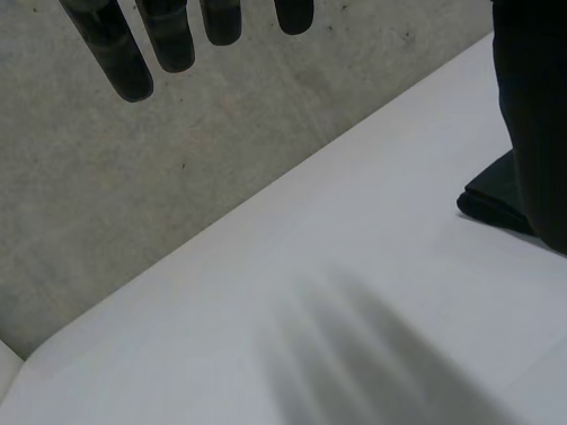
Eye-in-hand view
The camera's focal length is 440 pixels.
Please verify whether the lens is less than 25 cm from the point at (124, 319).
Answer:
no
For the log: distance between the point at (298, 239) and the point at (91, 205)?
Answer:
~34.9 cm
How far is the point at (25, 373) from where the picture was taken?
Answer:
~61.1 cm
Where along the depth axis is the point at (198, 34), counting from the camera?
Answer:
~63.6 cm
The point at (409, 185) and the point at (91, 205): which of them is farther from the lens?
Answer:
the point at (91, 205)
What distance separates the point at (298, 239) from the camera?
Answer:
~48.1 cm
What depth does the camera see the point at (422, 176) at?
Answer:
~43.9 cm
